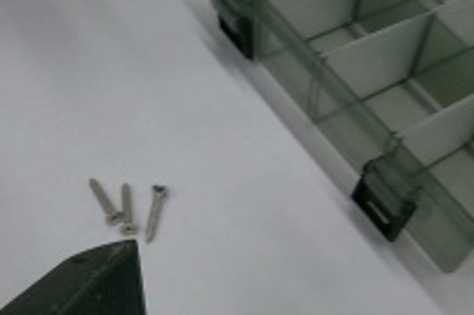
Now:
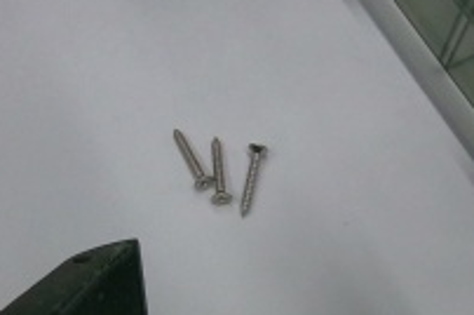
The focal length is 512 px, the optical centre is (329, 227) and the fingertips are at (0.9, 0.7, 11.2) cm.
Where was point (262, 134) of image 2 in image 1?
[163, 178]
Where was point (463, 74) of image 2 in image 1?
[329, 127]
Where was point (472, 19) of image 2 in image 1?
[321, 82]
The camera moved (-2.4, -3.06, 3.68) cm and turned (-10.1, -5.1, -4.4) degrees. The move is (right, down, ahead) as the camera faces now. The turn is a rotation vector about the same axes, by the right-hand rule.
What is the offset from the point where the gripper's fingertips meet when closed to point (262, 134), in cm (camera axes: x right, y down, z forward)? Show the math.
Same point in image 1: (163, 178)
Lens distortion: small
Corrected for the turn = (163, 178) rotated by (10.1, 5.1, 4.4) degrees = (215, 76)
Parallax in y = 76 - 134 = -58 px
Pixels from centre = 76 - 227 = -151 px
Depth = (focal length × move down - pixels from centre × move ahead) / parallax = (512 × (-3.06) - (-151) × 3.68) / (-58) = (-1566.72 - (-555.68)) / (-58) = -1011.04 / (-58) = 17.4 cm
Right of the camera = (x - centre x) × depth / focal length = (262 - 329) × 17.4 / 512 = -2.3 cm
Down from the camera = (y - centre y) × depth / focal length = (134 - 227) × 17.4 / 512 = -3.2 cm
Offset = (right, down, depth) - fingertips = (-2.3, -3.2, 17.4) - (0.9, 0.7, 11.2) = (-3.2, -3.9, 6.2) cm
Between the fingers? no
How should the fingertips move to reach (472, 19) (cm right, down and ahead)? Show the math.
Same point in image 1: (321, 82)
Lens distortion: small
Corrected for the turn = (321, 82) rotated by (10.1, 5.1, 4.4) degrees = (383, -21)
Parallax in x = 383 - 472 = -89 px
Pixels from centre = 383 - 329 = 54 px
Depth = (focal length × move right - pixels from centre × move ahead) / parallax = (512 × (-2.4) - 54 × 3.68) / (-89) = (-1228.8 - 198.72) / (-89) = -1427.52 / (-89) = 16.0 cm
Right of the camera = (x - centre x) × depth / focal length = (472 - 329) × 16.0 / 512 = 4.5 cm
Down from the camera = (y - centre y) × depth / focal length = (19 - 227) × 16.0 / 512 = -6.5 cm
Offset = (right, down, depth) - fingertips = (4.5, -6.5, 16.0) - (0.9, 0.7, 11.2) = (3.6, -7.2, 4.8) cm
Between the fingers? no
